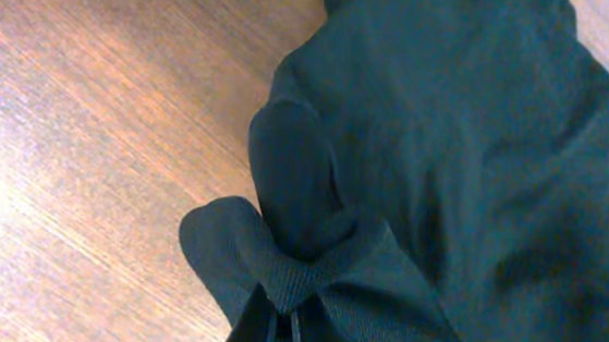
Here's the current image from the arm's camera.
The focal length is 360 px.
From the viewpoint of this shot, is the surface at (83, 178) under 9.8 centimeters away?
Nope

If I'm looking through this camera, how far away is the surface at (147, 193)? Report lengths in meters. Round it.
Roughly 0.23 meters

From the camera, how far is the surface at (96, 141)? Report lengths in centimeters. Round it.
Roughly 22 centimeters

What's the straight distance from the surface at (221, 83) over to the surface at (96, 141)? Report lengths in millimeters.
Roughly 92 millimeters

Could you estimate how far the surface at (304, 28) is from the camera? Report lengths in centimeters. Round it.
Roughly 28 centimeters

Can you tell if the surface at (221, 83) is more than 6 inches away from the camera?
Yep

